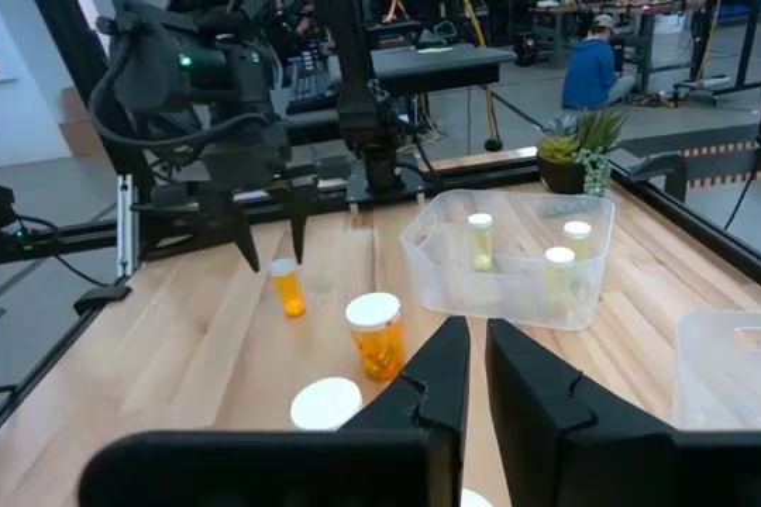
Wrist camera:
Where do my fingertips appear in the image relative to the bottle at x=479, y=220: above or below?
Below

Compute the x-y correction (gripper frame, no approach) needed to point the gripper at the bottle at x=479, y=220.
0.035 m right and 0.083 m down

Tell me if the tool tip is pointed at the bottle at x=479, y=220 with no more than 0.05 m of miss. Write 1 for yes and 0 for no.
0

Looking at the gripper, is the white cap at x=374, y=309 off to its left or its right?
Left

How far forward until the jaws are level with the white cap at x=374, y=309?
0.236 m

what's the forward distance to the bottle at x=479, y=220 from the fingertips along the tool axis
0.387 m

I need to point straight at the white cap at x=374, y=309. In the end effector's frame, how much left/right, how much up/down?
0.062 m left and 0.115 m down

